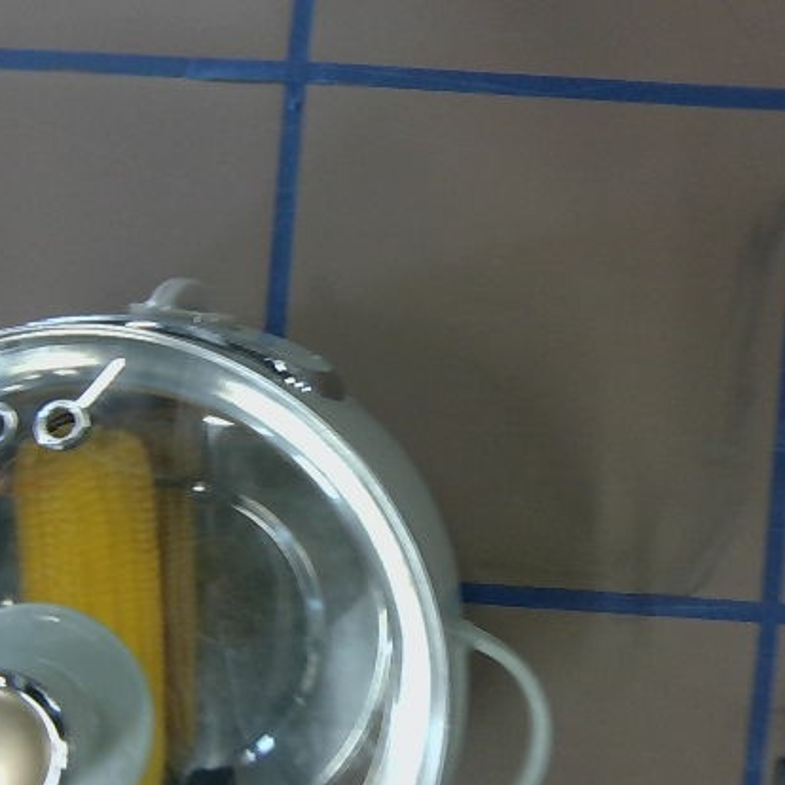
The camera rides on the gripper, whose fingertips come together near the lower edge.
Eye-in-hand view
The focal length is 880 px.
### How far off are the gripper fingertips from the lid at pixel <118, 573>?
0.199 meters

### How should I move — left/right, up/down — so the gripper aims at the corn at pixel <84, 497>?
0.137 meters to the left, 0.029 meters up

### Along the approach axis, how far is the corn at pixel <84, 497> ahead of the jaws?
0.156 meters

